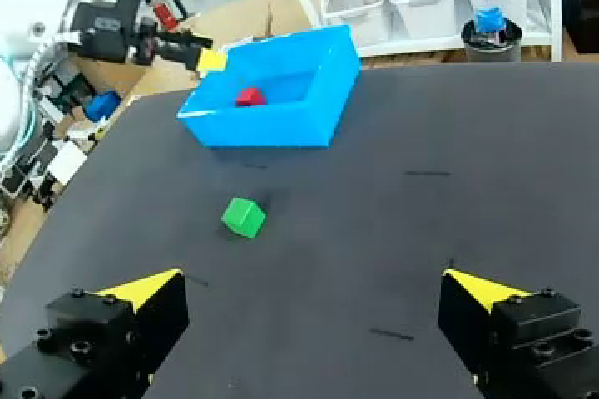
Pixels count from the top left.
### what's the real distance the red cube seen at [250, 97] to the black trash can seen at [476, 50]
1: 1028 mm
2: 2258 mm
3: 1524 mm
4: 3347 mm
1

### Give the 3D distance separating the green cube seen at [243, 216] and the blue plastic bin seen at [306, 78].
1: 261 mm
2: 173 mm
1

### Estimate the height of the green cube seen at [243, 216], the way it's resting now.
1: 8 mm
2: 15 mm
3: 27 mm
3

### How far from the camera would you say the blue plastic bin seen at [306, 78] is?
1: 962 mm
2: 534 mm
2

